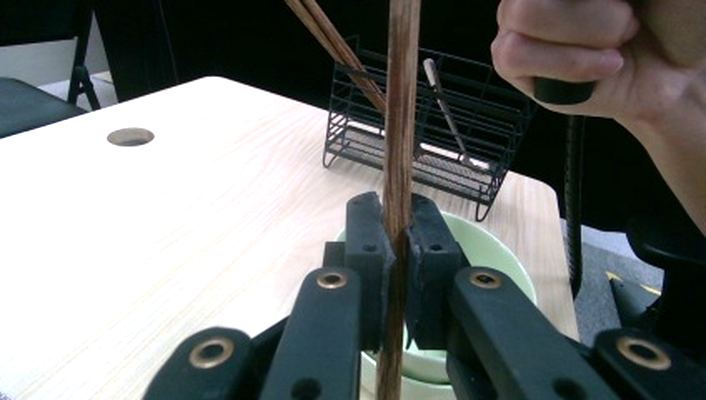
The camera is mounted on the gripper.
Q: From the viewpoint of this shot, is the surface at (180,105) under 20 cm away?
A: no
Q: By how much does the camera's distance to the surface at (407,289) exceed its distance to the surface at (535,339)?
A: 3 cm, approximately.
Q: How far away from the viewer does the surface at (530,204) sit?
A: I'd estimate 47 cm.
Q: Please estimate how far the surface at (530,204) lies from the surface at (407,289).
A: Close to 45 cm.
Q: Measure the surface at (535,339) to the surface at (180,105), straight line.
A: The distance is about 57 cm.
